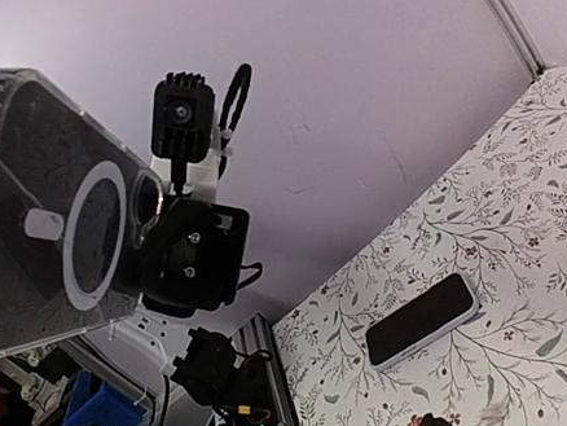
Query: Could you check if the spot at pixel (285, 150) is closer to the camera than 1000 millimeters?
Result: Yes.
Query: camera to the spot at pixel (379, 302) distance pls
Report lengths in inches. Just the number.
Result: 23.7
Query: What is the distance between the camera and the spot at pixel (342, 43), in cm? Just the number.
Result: 69.1
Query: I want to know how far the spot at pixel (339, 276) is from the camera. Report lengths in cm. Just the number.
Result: 72.3
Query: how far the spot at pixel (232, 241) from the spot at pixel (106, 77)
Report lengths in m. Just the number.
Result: 0.492
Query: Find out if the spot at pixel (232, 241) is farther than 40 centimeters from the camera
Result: No.
